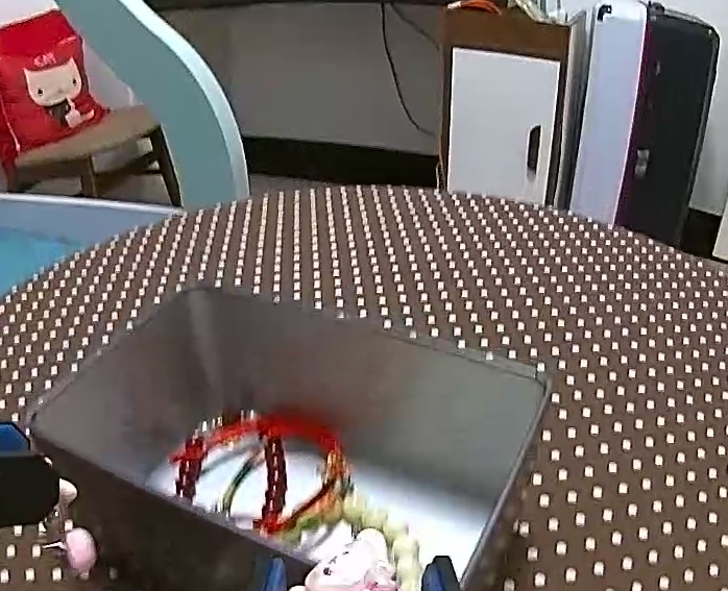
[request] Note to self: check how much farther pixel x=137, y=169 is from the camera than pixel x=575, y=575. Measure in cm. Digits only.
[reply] 156.8
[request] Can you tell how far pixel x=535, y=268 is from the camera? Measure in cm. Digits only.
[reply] 39.0
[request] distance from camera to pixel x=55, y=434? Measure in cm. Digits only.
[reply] 18.9
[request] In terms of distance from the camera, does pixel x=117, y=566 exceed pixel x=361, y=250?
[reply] No.
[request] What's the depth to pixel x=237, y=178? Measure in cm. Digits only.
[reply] 83.6
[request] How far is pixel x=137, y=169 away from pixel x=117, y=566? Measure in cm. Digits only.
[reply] 173.6
